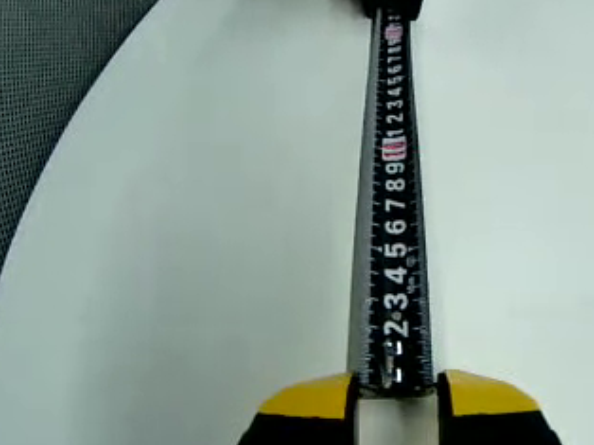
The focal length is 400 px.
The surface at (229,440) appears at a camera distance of 13.0 cm.
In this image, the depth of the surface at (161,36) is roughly 27.3 cm.
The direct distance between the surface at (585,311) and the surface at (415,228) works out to 8.1 cm.
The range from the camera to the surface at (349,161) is 18.6 cm.
